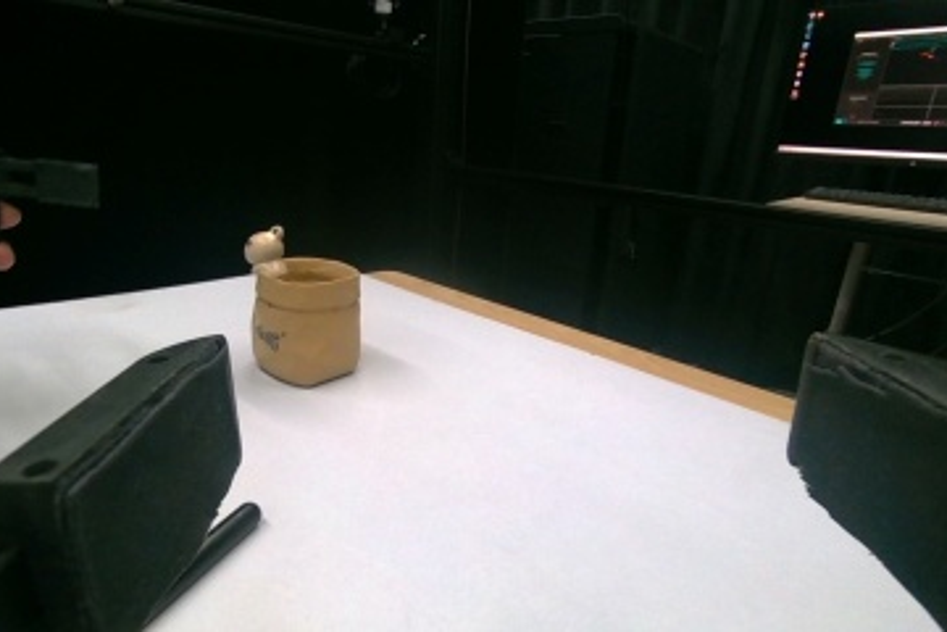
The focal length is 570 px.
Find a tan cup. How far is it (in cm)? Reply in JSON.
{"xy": [306, 298], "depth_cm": 38.6}
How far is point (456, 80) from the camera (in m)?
1.456
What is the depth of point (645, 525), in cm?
28.6
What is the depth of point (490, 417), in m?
0.384
